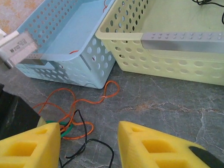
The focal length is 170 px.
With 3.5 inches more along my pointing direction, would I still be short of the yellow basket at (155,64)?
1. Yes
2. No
1
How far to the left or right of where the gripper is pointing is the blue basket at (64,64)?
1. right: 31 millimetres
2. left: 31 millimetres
2
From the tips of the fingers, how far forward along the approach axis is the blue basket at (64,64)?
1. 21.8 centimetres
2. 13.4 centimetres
2
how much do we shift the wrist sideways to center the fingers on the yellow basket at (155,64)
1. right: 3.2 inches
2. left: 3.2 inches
1
